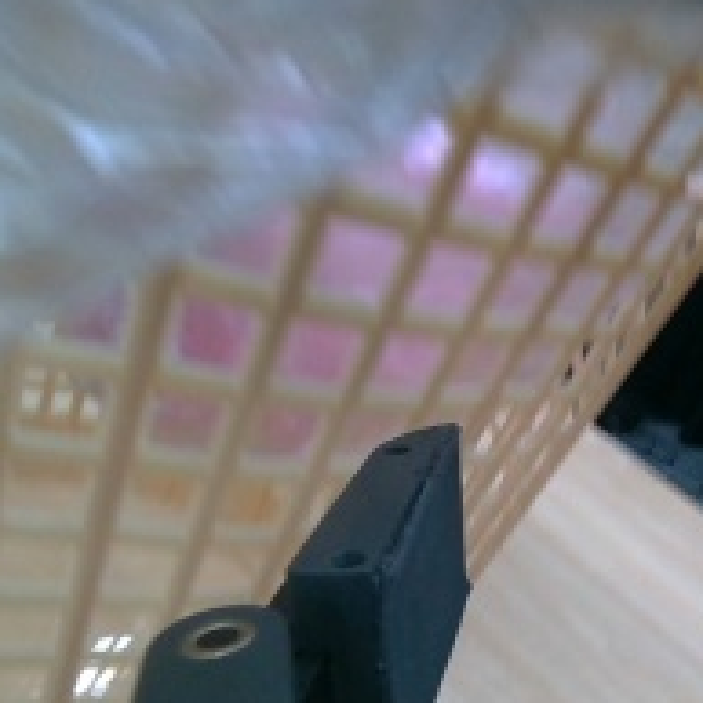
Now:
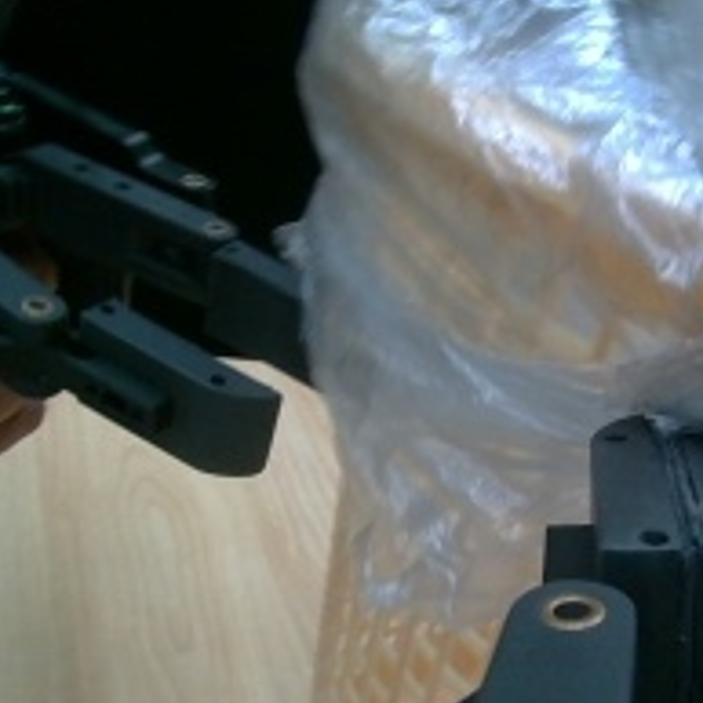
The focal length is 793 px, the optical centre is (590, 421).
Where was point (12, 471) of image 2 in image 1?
out of view
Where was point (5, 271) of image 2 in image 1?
out of view
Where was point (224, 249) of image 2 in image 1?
out of view
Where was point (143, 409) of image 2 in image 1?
moved
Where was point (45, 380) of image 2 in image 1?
moved
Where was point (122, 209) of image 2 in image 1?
out of view
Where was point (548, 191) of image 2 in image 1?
out of view
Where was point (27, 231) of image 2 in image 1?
out of view
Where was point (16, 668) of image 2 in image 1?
out of view
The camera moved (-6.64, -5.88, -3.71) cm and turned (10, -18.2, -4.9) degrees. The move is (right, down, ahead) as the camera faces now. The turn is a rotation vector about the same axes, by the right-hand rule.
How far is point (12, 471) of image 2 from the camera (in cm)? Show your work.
Same point in image 1: out of view, so can't triangulate
Estimated depth ≈ 37.2 cm
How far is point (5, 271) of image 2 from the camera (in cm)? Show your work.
Same point in image 1: out of view, so can't triangulate
Estimated depth ≈ 15.4 cm
